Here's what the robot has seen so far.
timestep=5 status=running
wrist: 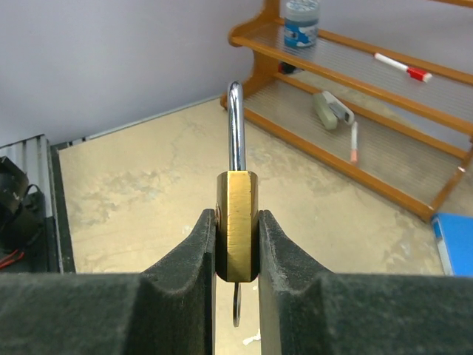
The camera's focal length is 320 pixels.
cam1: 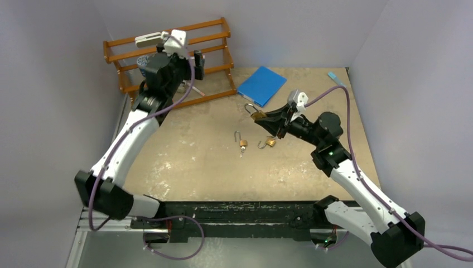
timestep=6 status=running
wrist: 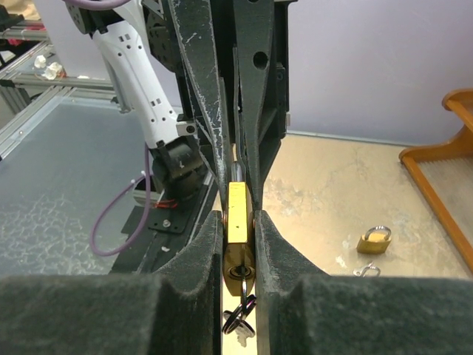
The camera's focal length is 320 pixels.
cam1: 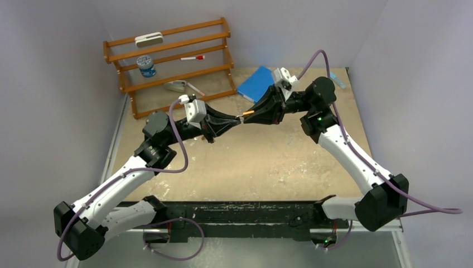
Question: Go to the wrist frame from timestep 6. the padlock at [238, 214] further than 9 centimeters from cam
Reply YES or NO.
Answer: YES

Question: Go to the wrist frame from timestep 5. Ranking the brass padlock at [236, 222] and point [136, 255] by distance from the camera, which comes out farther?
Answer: point [136, 255]

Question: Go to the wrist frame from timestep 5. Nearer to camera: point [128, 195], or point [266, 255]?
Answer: point [266, 255]

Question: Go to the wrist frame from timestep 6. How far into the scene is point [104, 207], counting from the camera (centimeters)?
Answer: 64.8

